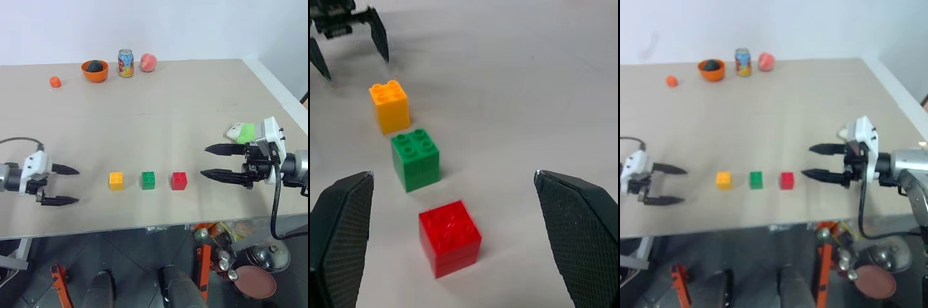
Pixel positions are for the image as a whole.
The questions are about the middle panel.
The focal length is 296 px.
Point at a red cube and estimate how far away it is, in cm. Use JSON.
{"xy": [448, 237], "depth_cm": 17.4}
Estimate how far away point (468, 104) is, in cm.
32.6
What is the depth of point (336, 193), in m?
0.07
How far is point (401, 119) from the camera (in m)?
0.29
